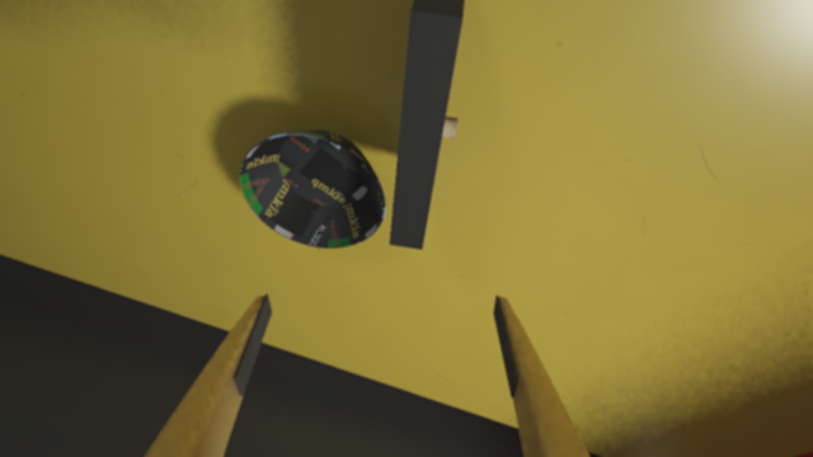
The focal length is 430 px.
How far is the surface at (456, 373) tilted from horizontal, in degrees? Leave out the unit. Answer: 0
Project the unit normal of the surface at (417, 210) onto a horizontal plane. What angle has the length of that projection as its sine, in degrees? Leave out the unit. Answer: 0
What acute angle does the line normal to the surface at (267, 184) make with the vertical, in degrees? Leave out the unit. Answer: 62
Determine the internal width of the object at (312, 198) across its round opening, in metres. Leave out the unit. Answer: 0.107
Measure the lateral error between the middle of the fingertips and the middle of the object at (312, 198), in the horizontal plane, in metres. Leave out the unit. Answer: 0.109
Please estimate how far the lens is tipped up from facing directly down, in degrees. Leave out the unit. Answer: 45
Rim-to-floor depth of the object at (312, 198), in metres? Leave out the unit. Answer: 0.033
